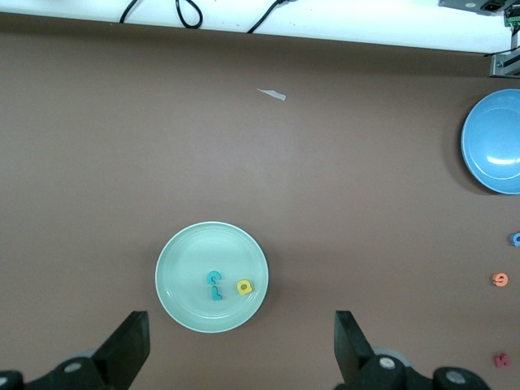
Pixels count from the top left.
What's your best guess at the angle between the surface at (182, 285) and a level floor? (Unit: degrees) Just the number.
7
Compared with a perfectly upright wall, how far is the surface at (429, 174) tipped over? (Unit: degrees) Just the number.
90
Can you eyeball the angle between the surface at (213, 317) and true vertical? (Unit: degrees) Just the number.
62
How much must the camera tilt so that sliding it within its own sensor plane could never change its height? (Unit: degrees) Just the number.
2
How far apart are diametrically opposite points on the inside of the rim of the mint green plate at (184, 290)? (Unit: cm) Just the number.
18.6
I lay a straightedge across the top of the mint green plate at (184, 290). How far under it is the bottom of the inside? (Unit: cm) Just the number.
2.1
